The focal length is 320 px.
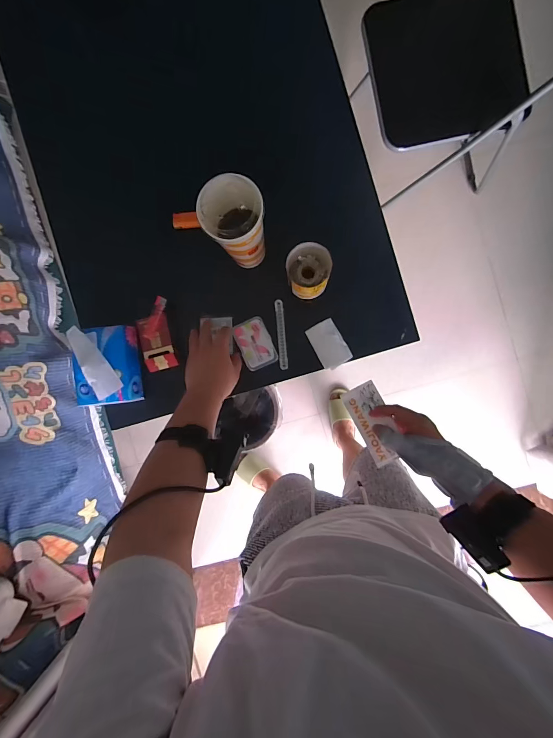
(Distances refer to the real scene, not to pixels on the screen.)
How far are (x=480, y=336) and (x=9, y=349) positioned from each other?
5.211 feet

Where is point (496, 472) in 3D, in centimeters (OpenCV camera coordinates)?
(93.3, 44.0, 137.4)

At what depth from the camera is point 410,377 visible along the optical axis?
52.08 inches

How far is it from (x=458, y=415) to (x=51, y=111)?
1.54 m

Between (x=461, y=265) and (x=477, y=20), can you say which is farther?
(x=461, y=265)

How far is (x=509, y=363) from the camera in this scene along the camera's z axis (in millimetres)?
1233

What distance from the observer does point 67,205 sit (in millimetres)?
650

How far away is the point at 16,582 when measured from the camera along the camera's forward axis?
0.95m

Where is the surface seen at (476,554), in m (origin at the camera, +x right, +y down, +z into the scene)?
(0.240, 0.222, 0.388)

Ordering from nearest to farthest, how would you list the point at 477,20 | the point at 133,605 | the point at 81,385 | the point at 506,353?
the point at 133,605, the point at 81,385, the point at 477,20, the point at 506,353

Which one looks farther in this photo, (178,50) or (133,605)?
(178,50)

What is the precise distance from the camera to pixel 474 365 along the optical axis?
1.26m

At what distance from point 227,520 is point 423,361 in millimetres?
994

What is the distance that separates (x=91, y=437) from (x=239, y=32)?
121.4 cm

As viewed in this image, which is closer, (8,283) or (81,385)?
(81,385)

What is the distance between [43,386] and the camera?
3.290ft

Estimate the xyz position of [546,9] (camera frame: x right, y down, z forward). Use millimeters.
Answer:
(597, -795, 717)

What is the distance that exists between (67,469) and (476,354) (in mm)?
1490

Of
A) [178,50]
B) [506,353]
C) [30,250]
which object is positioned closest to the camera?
[178,50]

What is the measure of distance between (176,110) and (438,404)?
1314 mm

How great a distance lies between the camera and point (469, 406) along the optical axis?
1308 mm

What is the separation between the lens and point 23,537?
945mm

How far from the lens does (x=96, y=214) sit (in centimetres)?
69.3
